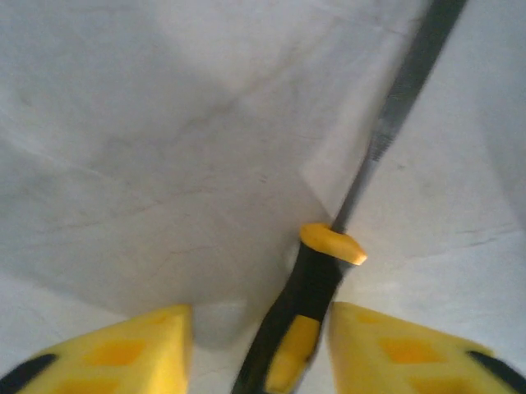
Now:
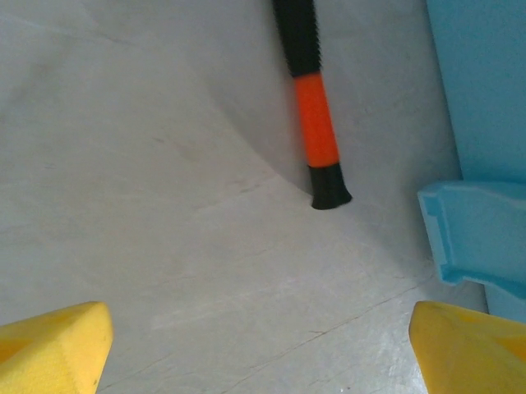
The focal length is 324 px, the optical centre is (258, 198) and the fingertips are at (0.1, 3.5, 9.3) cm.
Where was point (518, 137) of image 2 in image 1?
out of view
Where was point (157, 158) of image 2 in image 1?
[388, 187]
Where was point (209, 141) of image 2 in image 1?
[456, 174]
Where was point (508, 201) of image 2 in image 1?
out of view
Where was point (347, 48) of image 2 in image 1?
out of view
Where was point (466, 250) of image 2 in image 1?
out of view
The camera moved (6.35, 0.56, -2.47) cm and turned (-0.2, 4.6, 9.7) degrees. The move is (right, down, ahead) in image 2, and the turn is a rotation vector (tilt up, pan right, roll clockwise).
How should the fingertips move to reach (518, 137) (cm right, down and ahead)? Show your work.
Same point in image 1: out of view, so can't triangulate
Estimated depth ≈ 10.2 cm
Right of the camera = (x − centre x) × depth / focal length = (518 − 258) × 10.2 / 324 = 8.2 cm
Down from the camera = (y − centre y) × depth / focal length = (137 − 198) × 10.2 / 324 = -1.9 cm
Offset = (right, down, depth) − fingertips = (8.2, -1.9, 10.2) − (0.1, 3.5, 9.3) = (8.1, -5.4, 0.9) cm
Between the fingers? no
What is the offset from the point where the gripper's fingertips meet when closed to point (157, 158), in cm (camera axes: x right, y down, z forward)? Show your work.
Same point in image 1: (388, 187)
Lens distortion: small
With the camera's turn undone = (388, 187) rotated by (0.2, -4.6, -9.7) degrees = (355, 167)
Shift in x = 355 − 157 = 198 px
Pixels from centre = 355 − 258 = 97 px
Depth = (focal length × move right − pixels from centre × move ahead) / shift = (324 × 6.35 − 97 × (-2.47)) / 198 = (2057.4 − (-239.59)) / 198 = 2296.99 / 198 = 11.6 cm
Right of the camera = (x − centre x) × depth / focal length = (157 − 258) × 11.6 / 324 = -3.6 cm
Down from the camera = (y − centre y) × depth / focal length = (158 − 198) × 11.6 / 324 = -1.4 cm
Offset = (right, down, depth) − fingertips = (-3.6, -1.4, 11.6) − (0.1, 3.5, 9.3) = (-3.7, -4.9, 2.3) cm
Between the fingers? no
